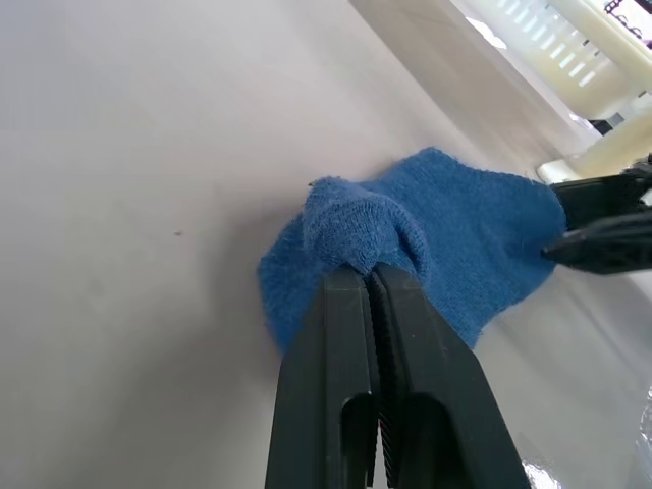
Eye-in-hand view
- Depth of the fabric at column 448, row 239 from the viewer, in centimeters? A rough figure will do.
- about 19 centimeters
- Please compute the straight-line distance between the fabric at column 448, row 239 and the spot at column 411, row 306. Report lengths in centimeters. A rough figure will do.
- about 12 centimeters
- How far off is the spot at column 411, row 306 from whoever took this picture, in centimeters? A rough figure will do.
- about 7 centimeters
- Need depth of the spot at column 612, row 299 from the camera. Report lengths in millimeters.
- about 261 millimeters
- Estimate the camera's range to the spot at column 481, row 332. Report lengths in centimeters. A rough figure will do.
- about 17 centimeters
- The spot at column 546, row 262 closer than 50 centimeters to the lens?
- yes
